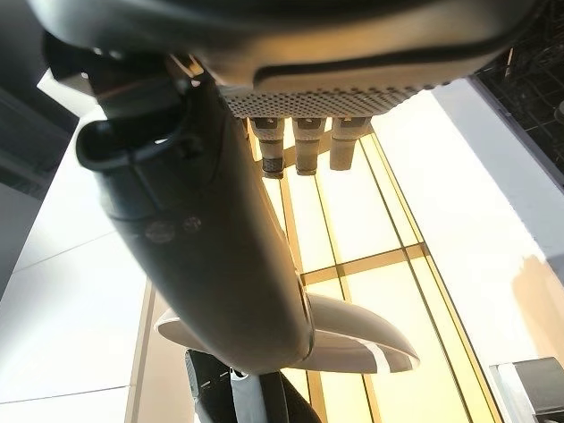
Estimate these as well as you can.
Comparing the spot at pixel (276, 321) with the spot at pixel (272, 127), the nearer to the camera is the spot at pixel (276, 321).
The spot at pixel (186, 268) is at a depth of 60 mm.
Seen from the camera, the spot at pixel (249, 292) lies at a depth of 68 mm.
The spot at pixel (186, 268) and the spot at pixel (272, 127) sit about 99 mm from each other.
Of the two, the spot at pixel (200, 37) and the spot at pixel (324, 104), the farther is the spot at pixel (324, 104).
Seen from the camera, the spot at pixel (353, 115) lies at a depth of 103 mm.
